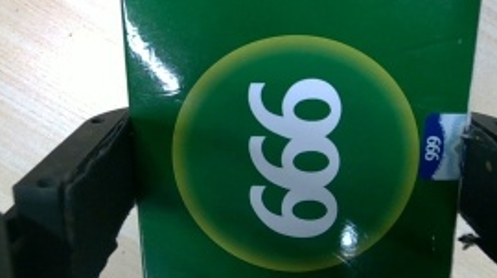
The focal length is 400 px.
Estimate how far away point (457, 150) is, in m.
0.08
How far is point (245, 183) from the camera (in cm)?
8.7
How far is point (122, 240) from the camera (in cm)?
18.2
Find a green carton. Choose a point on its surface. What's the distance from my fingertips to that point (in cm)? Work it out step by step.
Where the fingertips would meet: pixel (286, 127), depth ≈ 11.2 cm
Green carton: pixel (300, 54), depth ≈ 8.0 cm
Ahead = object depth - fingertip depth = 8.0 - 11.2 = -3.2 cm
Right of the fingertips ≈ 0.0 cm
Down from the fingertips ≈ -1.7 cm
Straight-line distance = √(ahead² + right² + down²) = √((-3.2)² + 0.0² + (-1.7)²) = 3.6 cm
